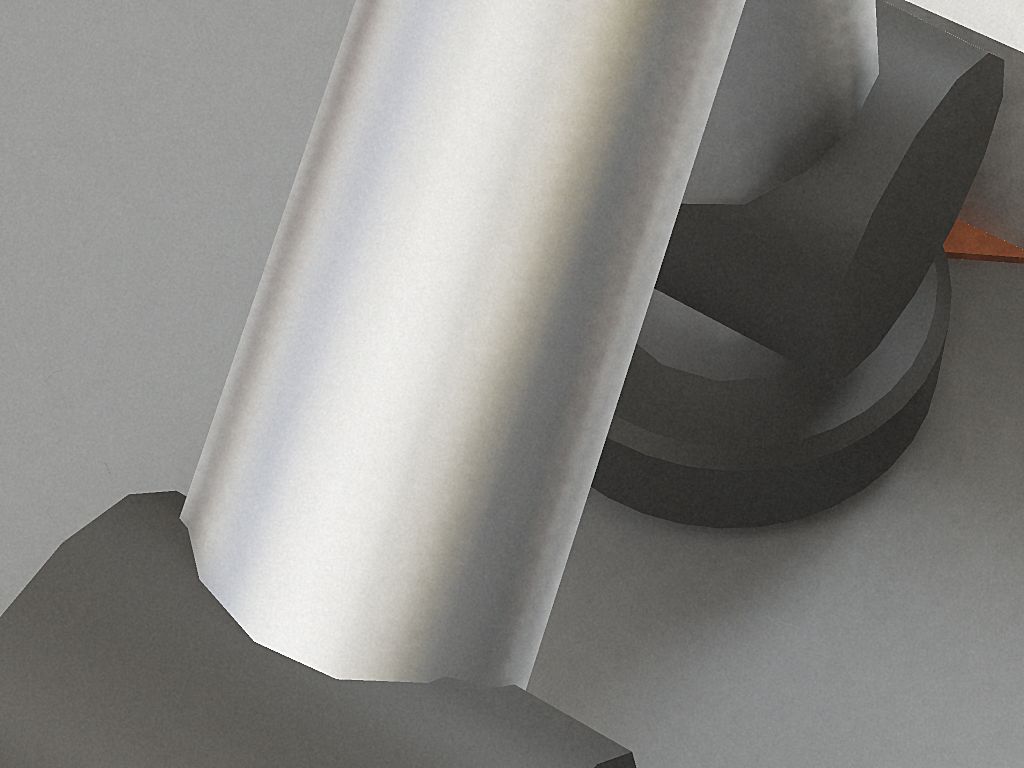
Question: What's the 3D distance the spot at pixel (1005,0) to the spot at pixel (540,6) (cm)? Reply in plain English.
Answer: About 40.1 cm.

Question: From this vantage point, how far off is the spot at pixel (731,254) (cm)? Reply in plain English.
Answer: Its depth is about 77.0 cm.

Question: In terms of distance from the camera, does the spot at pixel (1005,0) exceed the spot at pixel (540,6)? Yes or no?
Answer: yes

